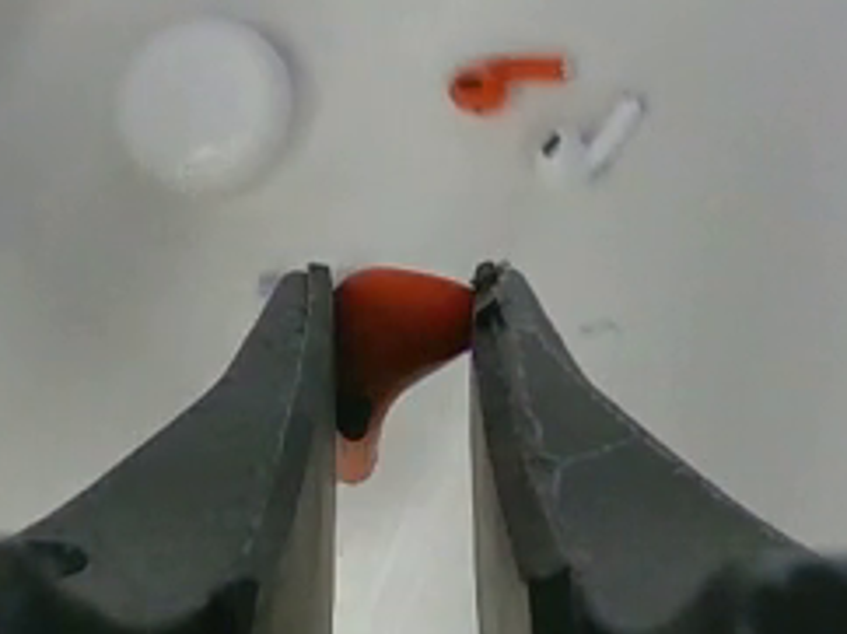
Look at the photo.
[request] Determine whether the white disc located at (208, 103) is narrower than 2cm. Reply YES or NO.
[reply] NO
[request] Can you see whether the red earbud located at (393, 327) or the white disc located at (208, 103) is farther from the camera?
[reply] the white disc
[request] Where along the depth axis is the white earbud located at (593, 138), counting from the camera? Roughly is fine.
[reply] about 35cm
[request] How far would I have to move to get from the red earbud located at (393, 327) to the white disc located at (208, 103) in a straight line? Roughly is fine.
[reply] about 23cm
